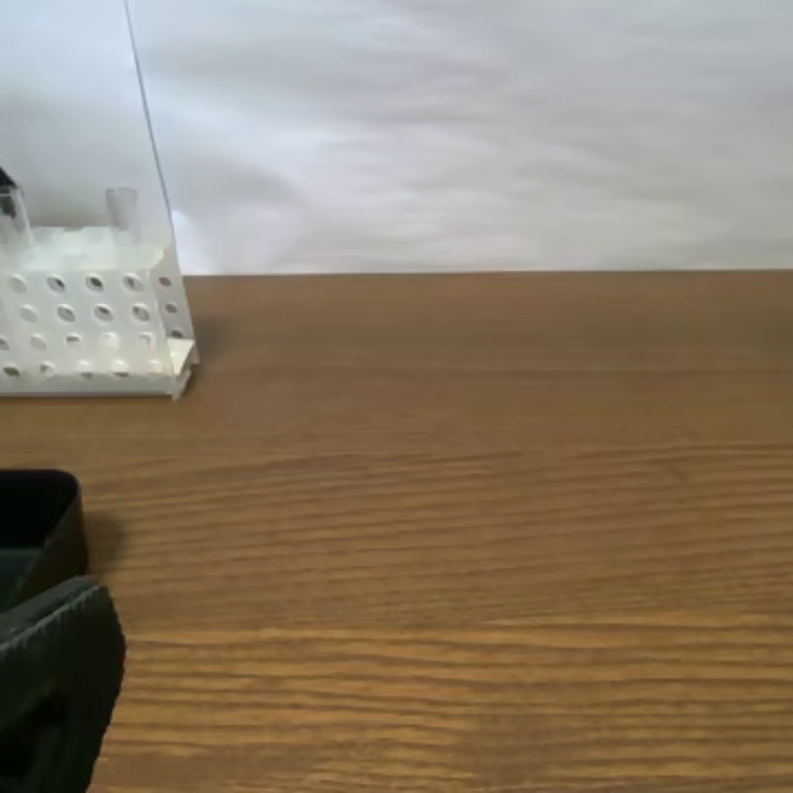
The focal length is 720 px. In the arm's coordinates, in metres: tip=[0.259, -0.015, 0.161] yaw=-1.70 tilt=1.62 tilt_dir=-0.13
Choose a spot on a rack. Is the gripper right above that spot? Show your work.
Rack: at (16, 333)
Spot straight below the gripper: below the picture
Error right in the picture ≈ -0.291 m
Error up in the picture ≈ 0.302 m
Picture right, in the arm's axes = (cos(yaw), sin(yaw)) = (cos(-1.70), sin(-1.70)) = (-0.129, -0.992)
Picture up, in the arm's axes = (-sin(yaw), cos(yaw)) = (0.992, -0.129)
Move = error right · picture right + error up · picture up = -0.291 · (-0.129, -0.992) + 0.302 · (0.992, -0.129) = (0.337, 0.250) m
Goal = tip + move = (0.259, -0.015) + (0.337, 0.250) = (0.596, 0.235) m
Length of the move = √(0.337² + 0.250²) = 0.420 m
Lined up (within 0.02 m)? 0.420 ≥ 0.02, so no
